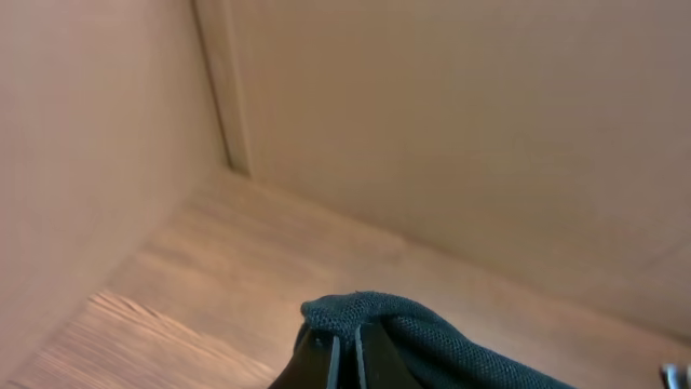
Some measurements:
Q1. Tell me whether the point at x=334, y=74 is closer to the camera than the point at x=76, y=22. Answer yes or no.
A1. No.

Q2. Tell me whether the point at x=579, y=198 is closer to the camera than the point at x=227, y=86. Answer yes or no.
A2. Yes.

Q3. Tell me whether the point at x=667, y=295 is closer to the camera than the point at x=333, y=37. Answer yes or no.
A3. No.

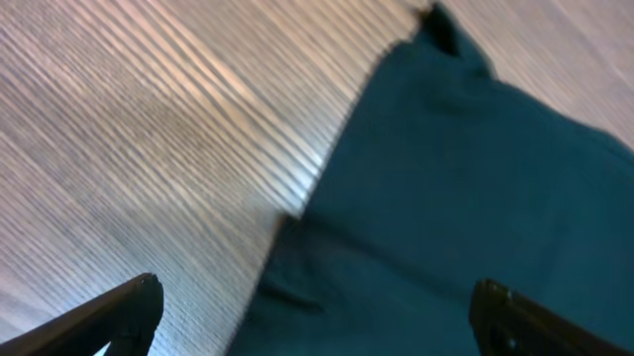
Q4. Tell me whether the point at x=19, y=180 is closer to the camera than the point at x=493, y=158. Answer yes or no.
A4. Yes.

Q5. Tell me whether the point at x=125, y=70 is closer to the camera than the point at x=483, y=205. Answer yes or no.
A5. Yes.

